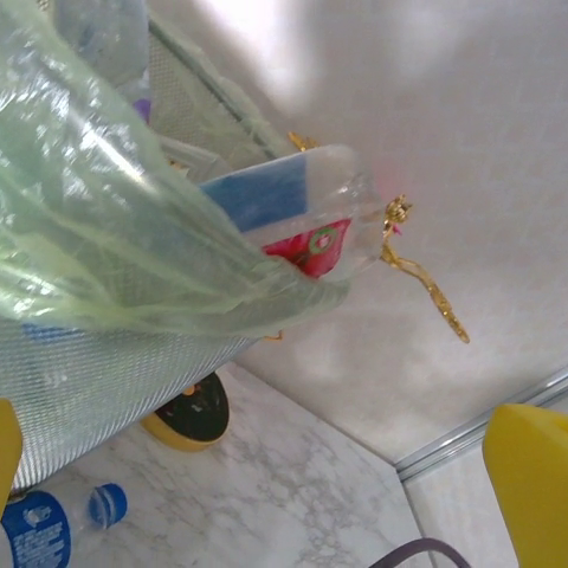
(1) How far should the hand move laterally to line up with the red label at pixel (310, 251)? Tell me briefly.
Solution: About 0.9 inches right.
(2) I need to center on the pale green bag at pixel (47, 237). Shift left or right? Tell me briefly.
Solution: Left, I think.
(3) Moving forward 9 inches along where it's aimed, does the hand stay short of the red label at pixel (310, 251)?
Solution: No
(4) Distance the end effector must still advance to draw level with the pale green bag at pixel (47, 237)? Tell me briefly.
Solution: The pale green bag at pixel (47, 237): 2.6 inches.
